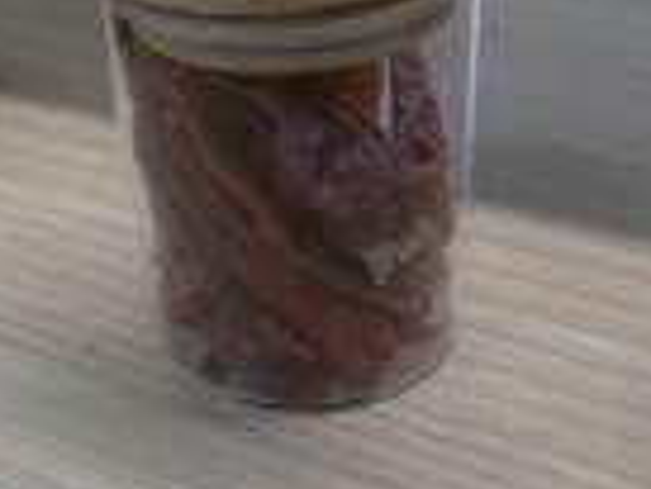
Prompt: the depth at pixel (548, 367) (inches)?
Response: 7.9in.

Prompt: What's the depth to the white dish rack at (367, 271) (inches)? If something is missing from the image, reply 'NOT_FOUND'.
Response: NOT_FOUND

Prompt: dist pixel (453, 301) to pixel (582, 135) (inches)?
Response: 3.7in.

